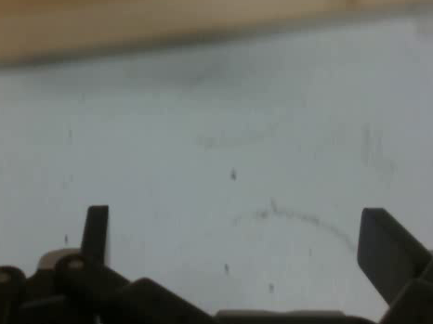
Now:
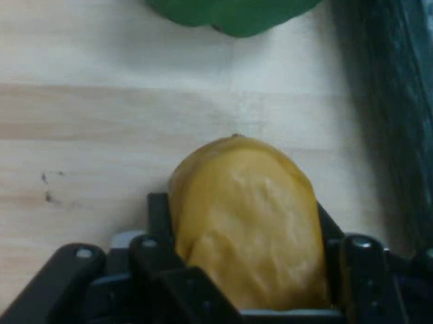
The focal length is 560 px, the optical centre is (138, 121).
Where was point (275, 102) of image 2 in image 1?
out of view
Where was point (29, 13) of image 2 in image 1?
out of view
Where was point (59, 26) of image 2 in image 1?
out of view
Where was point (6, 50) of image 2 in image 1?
out of view
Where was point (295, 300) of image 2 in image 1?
out of view
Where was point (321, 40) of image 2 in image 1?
out of view
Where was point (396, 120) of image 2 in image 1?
out of view
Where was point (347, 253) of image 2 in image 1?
on the gripper
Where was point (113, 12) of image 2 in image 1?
out of view
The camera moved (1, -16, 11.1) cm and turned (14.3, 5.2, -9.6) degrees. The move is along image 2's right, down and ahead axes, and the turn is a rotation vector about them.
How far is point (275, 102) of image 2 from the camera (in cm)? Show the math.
Match in image 1: out of view, so can't triangulate
Depth by eye ≈ 23.6 cm
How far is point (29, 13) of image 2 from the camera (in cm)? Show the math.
Match in image 1: out of view, so can't triangulate
Depth by eye ≈ 24.8 cm
